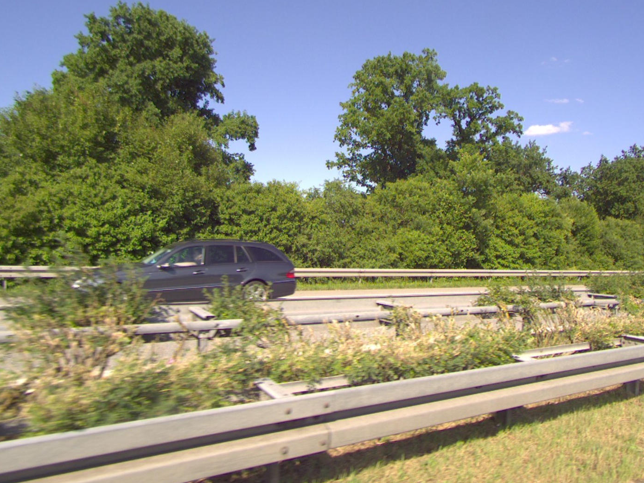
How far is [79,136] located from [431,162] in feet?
116

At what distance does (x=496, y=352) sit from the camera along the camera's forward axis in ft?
10.9

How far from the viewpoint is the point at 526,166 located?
46286 millimetres

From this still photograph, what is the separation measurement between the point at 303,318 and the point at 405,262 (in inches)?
778

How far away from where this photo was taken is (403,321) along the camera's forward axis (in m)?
3.97

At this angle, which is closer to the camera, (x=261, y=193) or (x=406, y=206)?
(x=261, y=193)

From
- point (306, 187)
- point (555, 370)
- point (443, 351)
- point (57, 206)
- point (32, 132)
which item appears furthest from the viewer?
point (306, 187)

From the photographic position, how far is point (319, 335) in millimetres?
3486

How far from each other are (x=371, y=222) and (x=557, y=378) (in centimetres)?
2082

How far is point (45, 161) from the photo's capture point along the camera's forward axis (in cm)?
1796

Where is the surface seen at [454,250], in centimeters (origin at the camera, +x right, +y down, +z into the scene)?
(725, 46, 2504)

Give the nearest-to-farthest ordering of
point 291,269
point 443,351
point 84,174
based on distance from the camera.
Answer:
1. point 443,351
2. point 291,269
3. point 84,174

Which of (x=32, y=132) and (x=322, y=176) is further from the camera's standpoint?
(x=322, y=176)

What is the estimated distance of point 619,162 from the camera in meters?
54.9

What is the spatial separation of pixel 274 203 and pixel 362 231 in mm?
5443

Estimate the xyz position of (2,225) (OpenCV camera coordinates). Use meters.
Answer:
(-9.85, -0.48, 14.07)

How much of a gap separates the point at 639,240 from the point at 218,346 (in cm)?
4360

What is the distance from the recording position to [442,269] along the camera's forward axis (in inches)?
830

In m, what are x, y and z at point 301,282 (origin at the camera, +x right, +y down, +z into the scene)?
(-0.48, 0.91, 10.46)

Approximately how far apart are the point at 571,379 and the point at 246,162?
1212 inches

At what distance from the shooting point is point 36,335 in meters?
2.77

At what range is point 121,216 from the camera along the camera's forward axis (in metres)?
15.6

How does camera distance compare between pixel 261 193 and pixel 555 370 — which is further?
pixel 261 193
